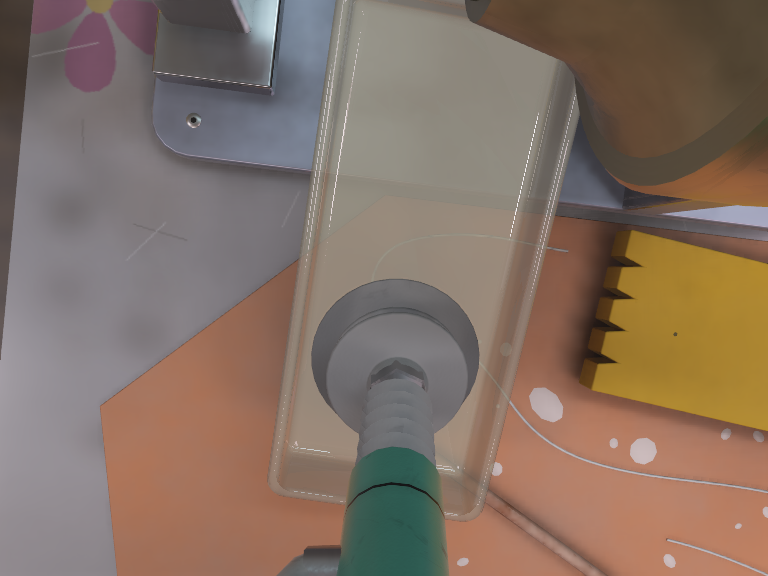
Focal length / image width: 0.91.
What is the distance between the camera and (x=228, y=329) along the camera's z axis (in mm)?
219

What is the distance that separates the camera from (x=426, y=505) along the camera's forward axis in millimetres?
116

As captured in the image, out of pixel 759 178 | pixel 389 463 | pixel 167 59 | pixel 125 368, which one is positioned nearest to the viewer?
pixel 759 178

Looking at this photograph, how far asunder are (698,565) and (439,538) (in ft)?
0.53

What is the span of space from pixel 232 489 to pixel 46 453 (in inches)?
2.33

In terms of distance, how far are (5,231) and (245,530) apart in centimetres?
11.9

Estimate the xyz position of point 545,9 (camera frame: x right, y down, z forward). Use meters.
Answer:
(0.020, -0.035, 0.088)

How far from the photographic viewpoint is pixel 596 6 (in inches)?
3.30

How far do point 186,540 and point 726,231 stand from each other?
20.0 centimetres

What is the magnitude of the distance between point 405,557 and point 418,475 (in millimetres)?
22

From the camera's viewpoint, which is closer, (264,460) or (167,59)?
(167,59)

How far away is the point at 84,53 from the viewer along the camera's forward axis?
21.4cm

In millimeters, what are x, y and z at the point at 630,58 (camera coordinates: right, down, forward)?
(31, -29, 89)

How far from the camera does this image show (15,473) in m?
0.22

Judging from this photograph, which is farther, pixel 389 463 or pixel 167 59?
pixel 167 59

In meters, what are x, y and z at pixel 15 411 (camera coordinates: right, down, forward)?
(-0.115, 0.039, 0.219)

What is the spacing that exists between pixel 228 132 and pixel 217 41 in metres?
0.03

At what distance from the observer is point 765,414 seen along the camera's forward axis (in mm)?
215

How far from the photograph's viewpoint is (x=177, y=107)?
0.21 metres

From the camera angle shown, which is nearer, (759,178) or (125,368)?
(759,178)

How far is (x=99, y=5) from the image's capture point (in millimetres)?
213

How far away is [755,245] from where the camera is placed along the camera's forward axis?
22.7cm

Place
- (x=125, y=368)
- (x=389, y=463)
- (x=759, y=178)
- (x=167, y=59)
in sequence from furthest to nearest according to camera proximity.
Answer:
(x=125, y=368), (x=167, y=59), (x=389, y=463), (x=759, y=178)
